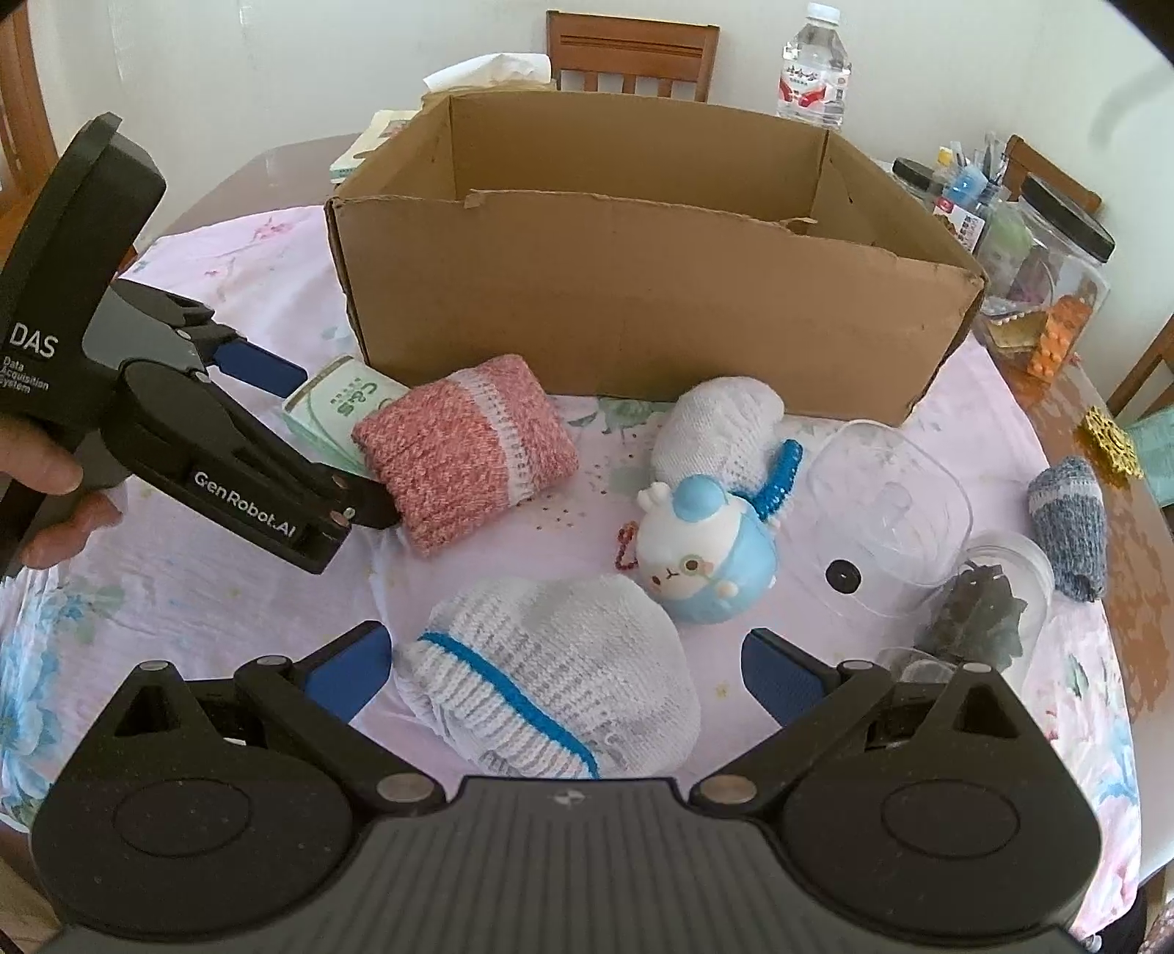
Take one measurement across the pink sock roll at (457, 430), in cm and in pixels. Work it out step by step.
Real size ≈ 5.7 cm
Edge pixels: (431, 382), (503, 513)
Size in pixels = √((503 - 431)² + (513 - 382)²) = 149 px
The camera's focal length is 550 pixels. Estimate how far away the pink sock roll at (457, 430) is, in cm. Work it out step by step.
Distance from the camera = focal length × real size / size in pixels = 550 × 5.7 / 149 = 21.0 cm
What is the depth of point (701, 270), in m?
0.20
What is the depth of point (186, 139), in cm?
103.1
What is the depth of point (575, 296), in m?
0.21
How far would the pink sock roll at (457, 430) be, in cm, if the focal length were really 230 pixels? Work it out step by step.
Distance from the camera = focal length × real size / size in pixels = 230 × 5.7 / 149 = 8.8 cm
